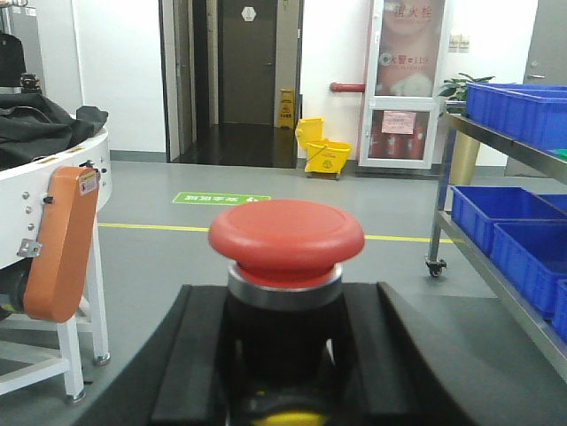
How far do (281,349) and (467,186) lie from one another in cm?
226.6

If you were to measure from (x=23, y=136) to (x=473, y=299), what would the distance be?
206.6cm

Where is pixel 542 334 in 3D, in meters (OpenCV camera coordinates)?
(0.759, 0.389, 1.290)

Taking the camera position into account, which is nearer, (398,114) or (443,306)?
(443,306)

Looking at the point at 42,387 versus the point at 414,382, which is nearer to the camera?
the point at 414,382

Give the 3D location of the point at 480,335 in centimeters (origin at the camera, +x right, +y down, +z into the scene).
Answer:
(86.4, 59.0, 192.7)

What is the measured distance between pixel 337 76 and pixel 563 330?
3310 mm

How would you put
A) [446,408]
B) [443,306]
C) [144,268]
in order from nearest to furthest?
[446,408]
[443,306]
[144,268]

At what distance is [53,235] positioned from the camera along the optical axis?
1212mm

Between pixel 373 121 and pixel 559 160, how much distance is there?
291.6cm

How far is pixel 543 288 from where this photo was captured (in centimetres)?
135.8

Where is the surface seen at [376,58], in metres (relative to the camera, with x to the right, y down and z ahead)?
(0.840, -1.278, 3.943)

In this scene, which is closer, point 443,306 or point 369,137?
point 443,306

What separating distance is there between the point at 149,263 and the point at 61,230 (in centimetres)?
125.7

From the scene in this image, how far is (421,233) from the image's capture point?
297.9 centimetres

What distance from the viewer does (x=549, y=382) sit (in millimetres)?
1660

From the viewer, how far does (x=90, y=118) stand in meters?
1.709

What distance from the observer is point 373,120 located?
13.500ft

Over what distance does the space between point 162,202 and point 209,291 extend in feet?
11.143

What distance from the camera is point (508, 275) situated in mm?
1595

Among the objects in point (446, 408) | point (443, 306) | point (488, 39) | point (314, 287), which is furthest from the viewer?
point (488, 39)

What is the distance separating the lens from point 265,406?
9.5 cm

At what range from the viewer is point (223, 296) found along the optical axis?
0.335 ft
